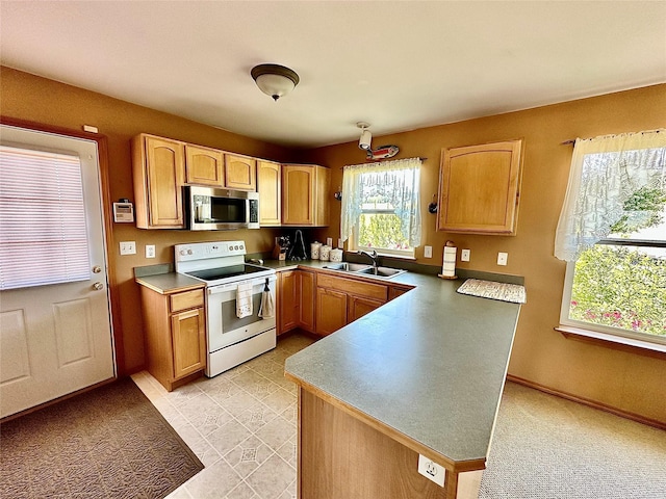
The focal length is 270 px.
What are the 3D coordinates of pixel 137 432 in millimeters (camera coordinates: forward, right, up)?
(1823, -1325, -1247)

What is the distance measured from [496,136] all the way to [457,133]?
0.35 m

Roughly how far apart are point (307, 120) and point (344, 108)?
464 millimetres

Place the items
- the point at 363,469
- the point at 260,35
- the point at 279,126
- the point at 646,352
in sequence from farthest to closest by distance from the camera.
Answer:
the point at 279,126
the point at 646,352
the point at 260,35
the point at 363,469

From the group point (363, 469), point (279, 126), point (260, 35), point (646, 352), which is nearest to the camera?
point (363, 469)

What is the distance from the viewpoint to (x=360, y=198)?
326 cm

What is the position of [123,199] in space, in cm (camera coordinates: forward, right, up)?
(230, -180, 43)

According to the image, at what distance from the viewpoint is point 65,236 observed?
205 centimetres

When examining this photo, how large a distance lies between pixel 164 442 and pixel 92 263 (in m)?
1.50

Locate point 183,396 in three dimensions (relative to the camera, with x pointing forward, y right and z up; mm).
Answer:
(2191, -1218, -1202)

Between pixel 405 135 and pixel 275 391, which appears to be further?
pixel 405 135

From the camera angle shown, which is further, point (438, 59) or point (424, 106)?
point (424, 106)

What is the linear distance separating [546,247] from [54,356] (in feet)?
13.1

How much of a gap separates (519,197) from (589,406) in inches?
69.2

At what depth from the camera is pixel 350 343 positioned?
1268 mm

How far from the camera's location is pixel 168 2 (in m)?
1.18

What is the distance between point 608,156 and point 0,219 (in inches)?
165

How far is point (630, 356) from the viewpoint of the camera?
198cm

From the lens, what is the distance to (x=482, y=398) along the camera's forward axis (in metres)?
0.91

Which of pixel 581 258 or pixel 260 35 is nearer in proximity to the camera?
pixel 260 35

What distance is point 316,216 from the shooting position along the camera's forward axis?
3.43 m

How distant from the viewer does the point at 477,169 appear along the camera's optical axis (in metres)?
2.22

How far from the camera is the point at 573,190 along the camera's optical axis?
203cm
